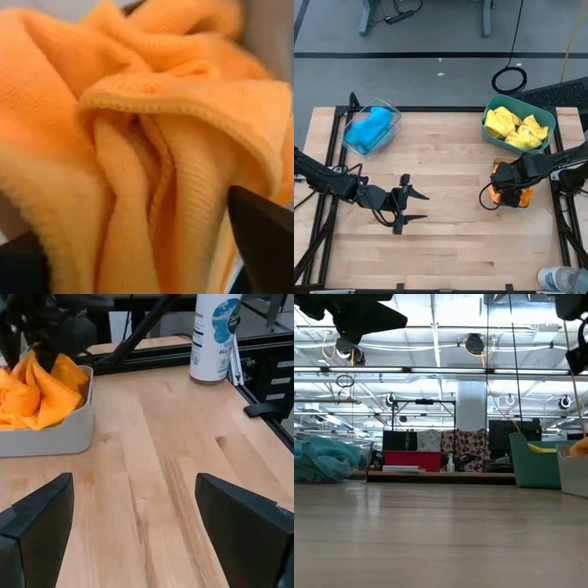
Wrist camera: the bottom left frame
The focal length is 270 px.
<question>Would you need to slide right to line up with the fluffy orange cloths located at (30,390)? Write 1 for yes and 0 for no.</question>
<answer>0</answer>
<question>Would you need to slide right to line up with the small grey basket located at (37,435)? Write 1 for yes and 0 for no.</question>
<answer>0</answer>
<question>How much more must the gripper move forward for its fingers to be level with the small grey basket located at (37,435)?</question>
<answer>255 millimeters</answer>
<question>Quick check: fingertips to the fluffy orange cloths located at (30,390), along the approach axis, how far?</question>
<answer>273 millimeters</answer>
